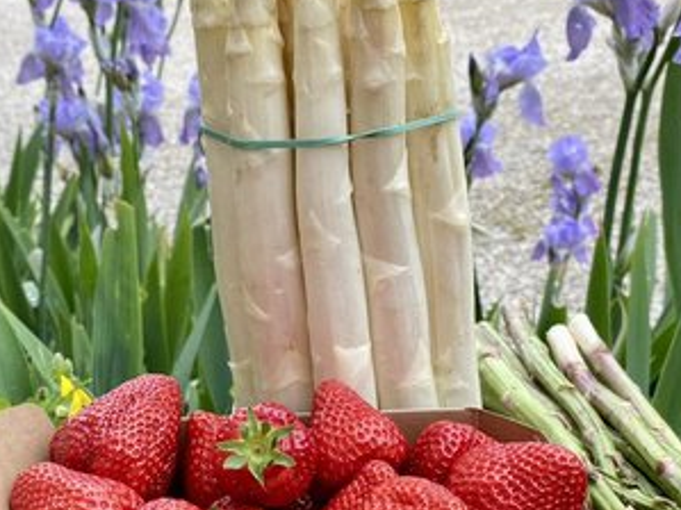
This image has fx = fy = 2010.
(1) In this image, which is closer: pixel <657, 17> or the pile of strawberry seen at <294, 490>?
A: pixel <657, 17>
B: the pile of strawberry seen at <294, 490>
Solution: B
(2) The bundle of white asparagus seen at <349, 194> from the pile of strawberry seen at <294, 490>, distance?
A: 10.2 inches
B: 4.8 inches
Solution: B
(3) How much distance separates the camera from pixel <427, 133>?
A: 17.2 inches
B: 27.9 inches
Solution: B
(4) Next, the distance between pixel <124, 465> and the white asparagus seen at <386, 187>.
A: 3.1 inches
B: 5.7 inches
Solution: B
(5) What's the camera's distance to the white asparagus seen at <386, 187>?
A: 27.8 inches
B: 8.0 inches
C: 14.9 inches
Solution: A
(6) please estimate depth for the bundle of white asparagus seen at <349, 194>
A: 13.4 inches
B: 27.7 inches
Solution: B
